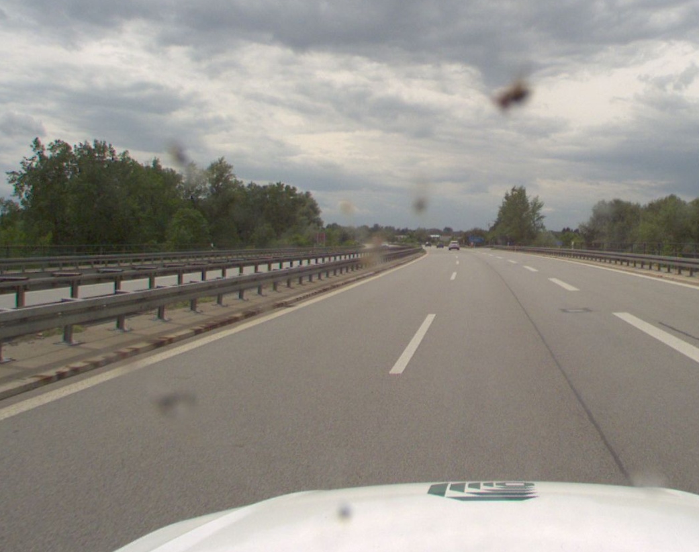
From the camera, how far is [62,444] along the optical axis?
5710mm

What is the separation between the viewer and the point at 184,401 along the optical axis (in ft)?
22.8

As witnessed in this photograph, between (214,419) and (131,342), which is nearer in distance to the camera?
(214,419)

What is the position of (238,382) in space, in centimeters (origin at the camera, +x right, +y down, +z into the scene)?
(-113, 115, 769)

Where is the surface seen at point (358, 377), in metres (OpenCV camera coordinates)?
(0.18, 1.12, 7.57)

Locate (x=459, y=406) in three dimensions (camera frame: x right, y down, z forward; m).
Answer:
(1.07, 1.19, 6.01)

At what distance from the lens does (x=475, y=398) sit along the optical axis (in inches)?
245

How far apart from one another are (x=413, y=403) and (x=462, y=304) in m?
9.38

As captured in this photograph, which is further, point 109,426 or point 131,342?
point 131,342

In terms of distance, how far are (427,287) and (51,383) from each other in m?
15.0

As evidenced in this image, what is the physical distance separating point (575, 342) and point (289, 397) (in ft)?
14.7

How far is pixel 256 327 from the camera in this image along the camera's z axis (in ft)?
42.2

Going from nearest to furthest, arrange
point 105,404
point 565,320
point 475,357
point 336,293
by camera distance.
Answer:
point 105,404 → point 475,357 → point 565,320 → point 336,293

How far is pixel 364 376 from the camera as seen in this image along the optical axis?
759 centimetres

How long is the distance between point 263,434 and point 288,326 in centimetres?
726

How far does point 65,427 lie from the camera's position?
6.31 meters

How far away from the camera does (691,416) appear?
509cm

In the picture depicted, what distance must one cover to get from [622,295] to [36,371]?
1300 cm

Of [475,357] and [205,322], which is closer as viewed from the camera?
[475,357]

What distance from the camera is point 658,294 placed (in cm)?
1558

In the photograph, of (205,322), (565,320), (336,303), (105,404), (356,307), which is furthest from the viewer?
(336,303)

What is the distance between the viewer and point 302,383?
7.45 meters

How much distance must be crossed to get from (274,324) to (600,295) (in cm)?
851
